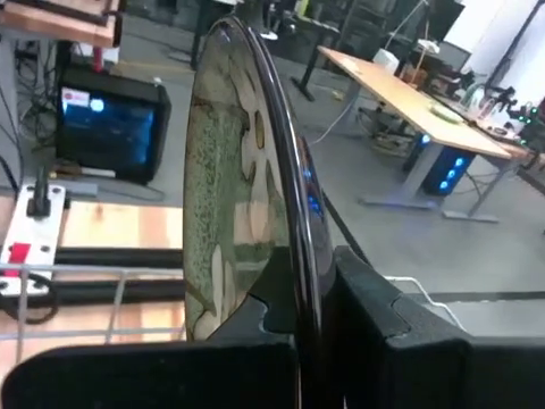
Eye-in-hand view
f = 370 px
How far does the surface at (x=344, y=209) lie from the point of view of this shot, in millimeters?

2543 millimeters

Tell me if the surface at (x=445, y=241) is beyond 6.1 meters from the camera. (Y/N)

N

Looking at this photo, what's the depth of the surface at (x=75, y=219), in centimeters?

51.8 centimeters

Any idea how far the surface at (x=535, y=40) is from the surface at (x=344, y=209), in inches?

100.5 inches

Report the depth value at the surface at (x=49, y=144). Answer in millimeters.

1882 millimeters

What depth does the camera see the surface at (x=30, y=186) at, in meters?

0.504 meters

